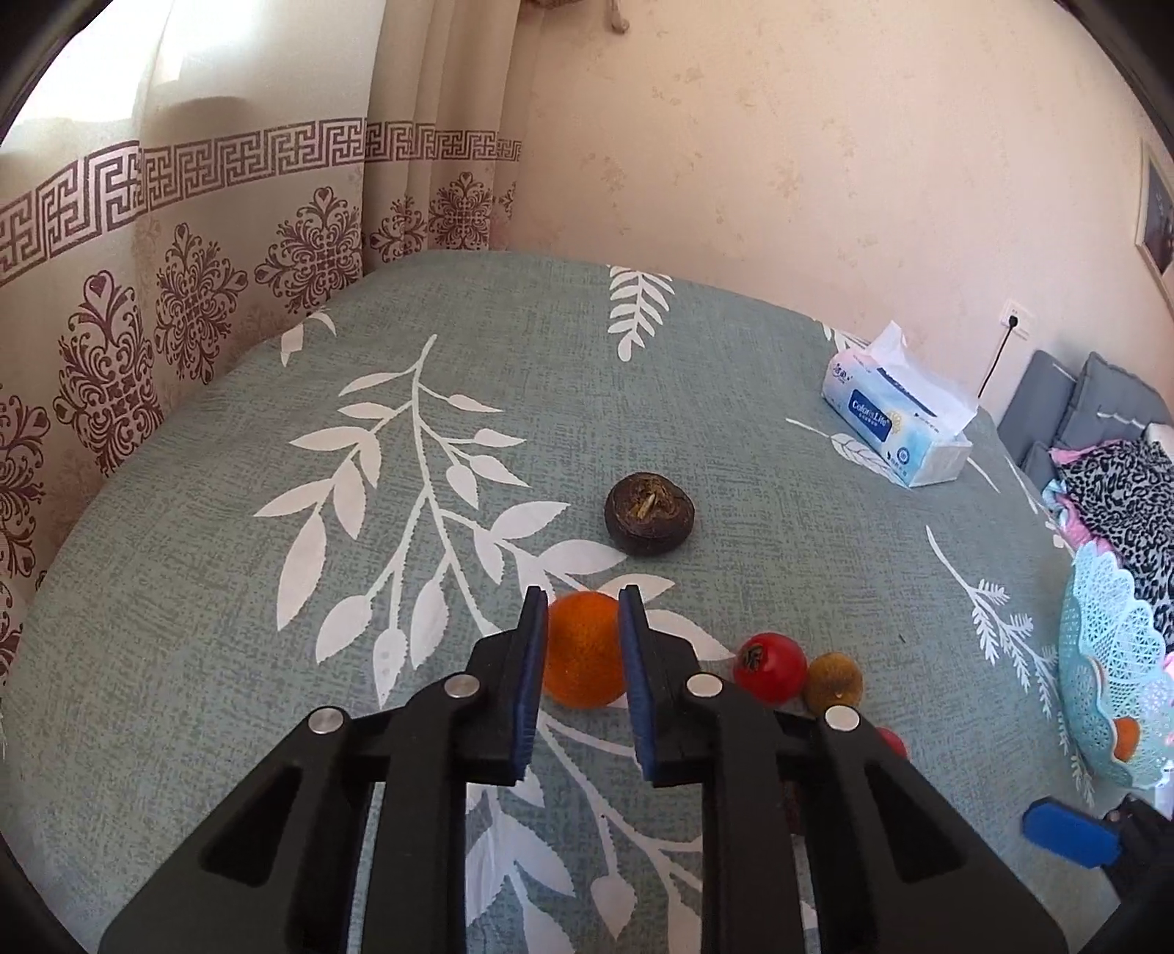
### Suppose a leash fixed at the camera lets a toy go as far as the dark brown fruit at <646, 511> at most. Could the toy get to the orange at <585, 667>?
Yes.

### To make the dark brown fruit at <646, 511> bump the small yellow-brown fruit at <833, 677> by a sideways shove, should the shove go leftward or rightward, as the camera sees it?
Rightward.

### Hit the small yellow-brown fruit at <833, 677> from its right side, as seen in the image: would it move toward the picture's middle?
Yes.

### If the robot collected items in top-down order as shown in the photo, which of the orange at <585, 667> or the dark brown fruit at <646, 511> would be collected earlier?
The dark brown fruit.

